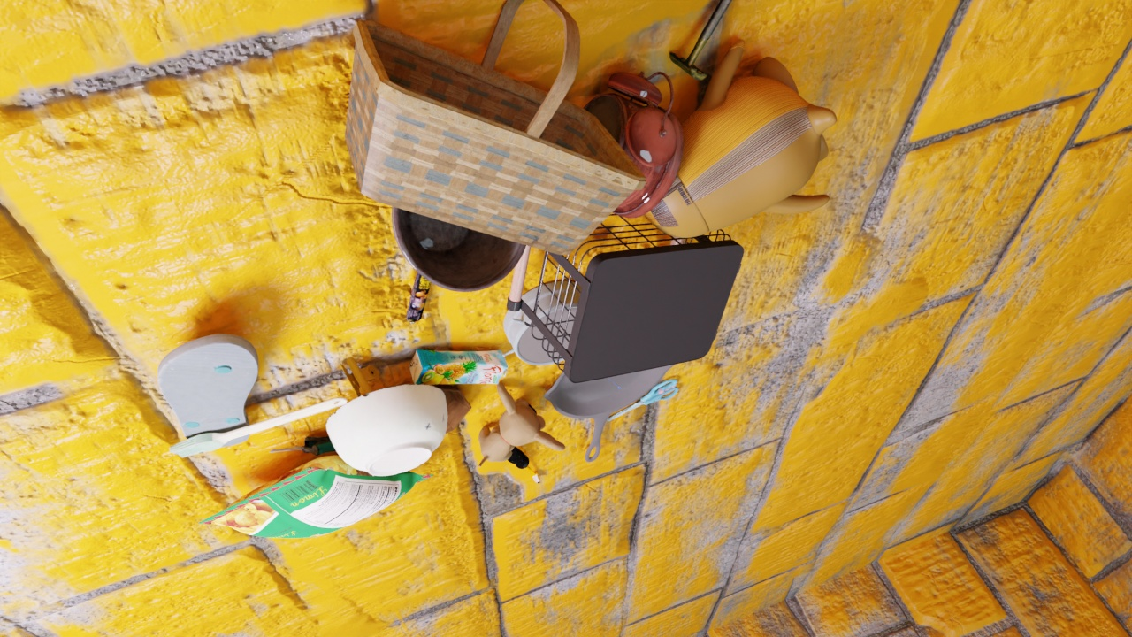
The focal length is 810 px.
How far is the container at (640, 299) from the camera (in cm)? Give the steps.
Edges: (510, 309), (741, 262)
Physical size across the line of sight ≈ 27.7 cm
Size in the image = √((741 − 510)² + (309 − 262)²) = 236 px
Distance from the camera = focal length × physical size / size in the image = 810 × 27.7 / 236 = 95.1 cm
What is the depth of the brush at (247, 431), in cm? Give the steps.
Edges: (169, 450), (346, 403)
Physical size across the line of sight ≈ 21.8 cm
Size in the image = √((346 − 169)² + (450 − 403)²) = 183 px
Distance from the camera = focal length × physical size / size in the image = 810 × 21.8 / 183 = 96.5 cm
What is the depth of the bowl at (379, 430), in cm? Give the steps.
Edges: (326, 429), (447, 430)
Physical size across the line of sight ≈ 15.3 cm
Size in the image = √((447 − 326)² + (430 − 429)²) = 121 px
Distance from the camera = focal length × physical size / size in the image = 810 × 15.3 / 121 = 102.4 cm
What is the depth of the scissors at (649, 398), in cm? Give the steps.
Edges: (607, 419), (678, 392)
Physical size across the line of sight ≈ 12.6 cm
Size in the image = √((678 − 607)² + (419 − 392)²) = 76 px
Distance from the camera = focal length × physical size / size in the image = 810 × 12.6 / 76 = 134.3 cm
